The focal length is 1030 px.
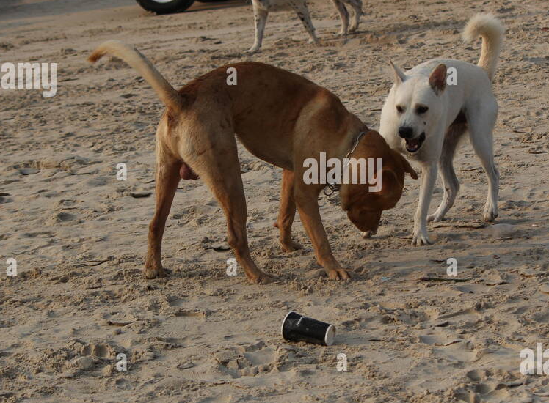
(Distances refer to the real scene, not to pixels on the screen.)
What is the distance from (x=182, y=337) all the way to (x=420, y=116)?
172 cm

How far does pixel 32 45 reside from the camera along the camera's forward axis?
12533 millimetres

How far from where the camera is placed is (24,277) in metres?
5.70

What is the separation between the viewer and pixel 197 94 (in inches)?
209

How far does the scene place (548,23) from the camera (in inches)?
417

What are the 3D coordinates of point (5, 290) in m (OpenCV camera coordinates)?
(-1.41, 0.47, 5.52)

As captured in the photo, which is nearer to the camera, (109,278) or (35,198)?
(109,278)

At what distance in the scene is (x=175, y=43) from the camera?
1169cm

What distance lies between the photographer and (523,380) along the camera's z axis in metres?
4.05

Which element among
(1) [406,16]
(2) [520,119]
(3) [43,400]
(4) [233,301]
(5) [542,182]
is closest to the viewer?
(3) [43,400]

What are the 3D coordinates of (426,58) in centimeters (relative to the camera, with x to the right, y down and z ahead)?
(142, -133, 951)

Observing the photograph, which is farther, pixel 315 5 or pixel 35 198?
pixel 315 5

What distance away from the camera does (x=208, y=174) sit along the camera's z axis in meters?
5.21

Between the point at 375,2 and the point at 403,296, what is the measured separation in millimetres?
8931

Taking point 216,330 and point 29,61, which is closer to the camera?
point 216,330

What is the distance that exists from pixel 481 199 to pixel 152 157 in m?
2.58

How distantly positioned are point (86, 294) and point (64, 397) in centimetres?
117

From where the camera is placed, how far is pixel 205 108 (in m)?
5.26

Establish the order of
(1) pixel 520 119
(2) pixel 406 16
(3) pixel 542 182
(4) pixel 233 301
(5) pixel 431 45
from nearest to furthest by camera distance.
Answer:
(4) pixel 233 301 < (3) pixel 542 182 < (1) pixel 520 119 < (5) pixel 431 45 < (2) pixel 406 16

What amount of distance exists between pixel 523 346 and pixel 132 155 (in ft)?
13.6

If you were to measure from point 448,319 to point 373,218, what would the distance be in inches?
32.3

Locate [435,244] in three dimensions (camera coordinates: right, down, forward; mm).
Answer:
(908, 242, 5760)

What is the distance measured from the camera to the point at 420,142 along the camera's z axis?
5435 mm
